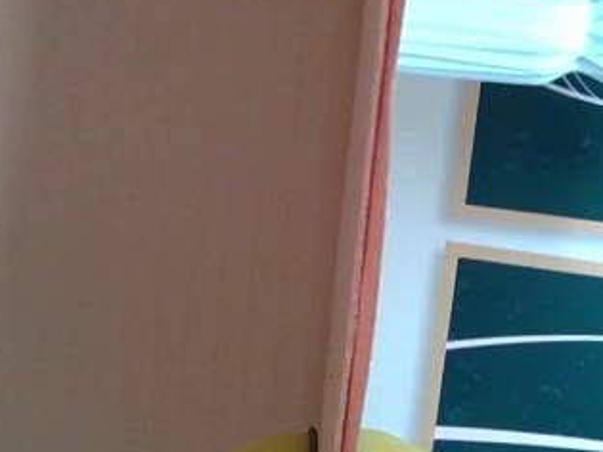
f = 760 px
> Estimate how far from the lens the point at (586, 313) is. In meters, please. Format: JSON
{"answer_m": 0.599}
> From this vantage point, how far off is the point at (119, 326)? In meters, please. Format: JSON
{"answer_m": 0.101}
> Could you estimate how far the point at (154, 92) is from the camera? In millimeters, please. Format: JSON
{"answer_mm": 93}
